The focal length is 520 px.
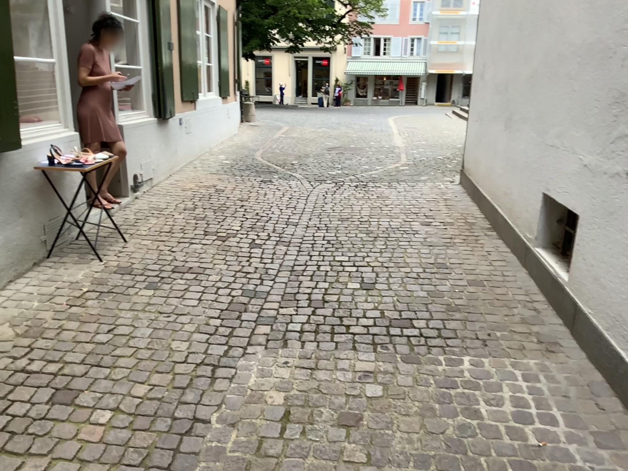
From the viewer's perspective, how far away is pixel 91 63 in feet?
14.5

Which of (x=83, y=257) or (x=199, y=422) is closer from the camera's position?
(x=199, y=422)

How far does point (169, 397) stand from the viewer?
7.43ft

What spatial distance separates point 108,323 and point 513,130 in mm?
3261

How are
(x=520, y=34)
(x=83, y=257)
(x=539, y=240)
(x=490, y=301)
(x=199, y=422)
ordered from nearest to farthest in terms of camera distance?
(x=199, y=422), (x=490, y=301), (x=539, y=240), (x=83, y=257), (x=520, y=34)

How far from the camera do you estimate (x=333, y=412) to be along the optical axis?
2170 millimetres

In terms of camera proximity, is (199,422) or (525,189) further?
(525,189)

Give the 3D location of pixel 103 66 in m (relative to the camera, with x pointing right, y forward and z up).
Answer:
(-1.76, 4.44, 1.45)

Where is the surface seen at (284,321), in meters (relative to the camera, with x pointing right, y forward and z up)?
(-0.14, 2.94, -0.48)

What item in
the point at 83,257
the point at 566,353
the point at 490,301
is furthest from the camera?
the point at 83,257

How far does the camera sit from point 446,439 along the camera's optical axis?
2008mm

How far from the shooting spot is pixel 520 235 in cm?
376

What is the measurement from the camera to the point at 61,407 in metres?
2.17

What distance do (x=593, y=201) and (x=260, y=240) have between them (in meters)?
2.52

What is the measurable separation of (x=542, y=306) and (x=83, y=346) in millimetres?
2568

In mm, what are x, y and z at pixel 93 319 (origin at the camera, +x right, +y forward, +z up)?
(-1197, 2889, -461)

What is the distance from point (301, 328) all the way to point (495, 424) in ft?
3.70

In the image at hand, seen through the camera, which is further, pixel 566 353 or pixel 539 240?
pixel 539 240

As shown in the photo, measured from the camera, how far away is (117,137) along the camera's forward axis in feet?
15.6

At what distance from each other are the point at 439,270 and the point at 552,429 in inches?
65.5

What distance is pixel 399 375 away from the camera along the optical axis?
2418 mm

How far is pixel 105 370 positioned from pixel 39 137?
2.05 metres

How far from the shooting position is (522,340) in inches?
106
